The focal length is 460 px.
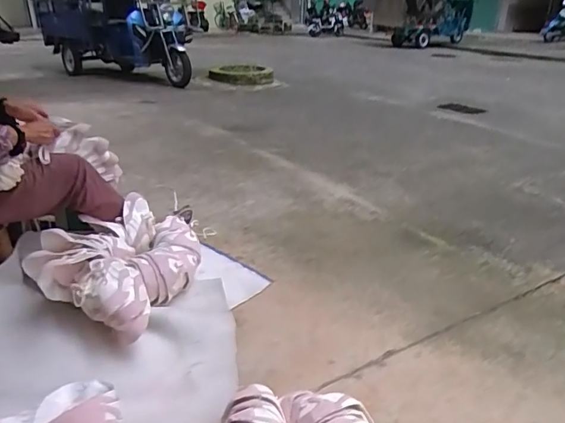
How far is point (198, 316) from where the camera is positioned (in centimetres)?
129.2

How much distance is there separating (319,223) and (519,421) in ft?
3.54

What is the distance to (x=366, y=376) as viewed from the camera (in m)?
1.18

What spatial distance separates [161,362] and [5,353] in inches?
18.14

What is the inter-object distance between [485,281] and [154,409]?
4.005ft

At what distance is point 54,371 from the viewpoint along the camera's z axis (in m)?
1.18

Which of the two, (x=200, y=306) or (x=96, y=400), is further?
(x=200, y=306)

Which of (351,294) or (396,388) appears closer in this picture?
(396,388)

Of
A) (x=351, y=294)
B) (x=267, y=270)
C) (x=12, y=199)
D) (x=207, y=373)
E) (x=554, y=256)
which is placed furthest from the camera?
(x=554, y=256)

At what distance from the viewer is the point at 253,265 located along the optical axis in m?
1.66

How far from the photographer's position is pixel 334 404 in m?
0.90

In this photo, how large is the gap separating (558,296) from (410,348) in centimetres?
70.0

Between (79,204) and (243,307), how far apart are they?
0.60 m

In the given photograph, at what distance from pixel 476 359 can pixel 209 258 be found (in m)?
0.91

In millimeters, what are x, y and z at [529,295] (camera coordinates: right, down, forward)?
(862, 294, 1620)

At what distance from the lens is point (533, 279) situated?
5.618 ft

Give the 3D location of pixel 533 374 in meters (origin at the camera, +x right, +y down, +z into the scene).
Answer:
(0.672, 0.436, 1.238)

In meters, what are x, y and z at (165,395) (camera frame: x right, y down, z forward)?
(-0.270, 0.426, 1.070)

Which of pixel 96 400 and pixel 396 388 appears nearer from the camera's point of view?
pixel 96 400

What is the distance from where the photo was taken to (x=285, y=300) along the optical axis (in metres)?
1.46

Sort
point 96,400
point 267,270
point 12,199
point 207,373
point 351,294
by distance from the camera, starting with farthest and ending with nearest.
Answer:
point 267,270 → point 351,294 → point 12,199 → point 207,373 → point 96,400

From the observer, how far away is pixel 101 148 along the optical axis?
1.49m

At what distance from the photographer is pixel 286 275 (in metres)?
1.61
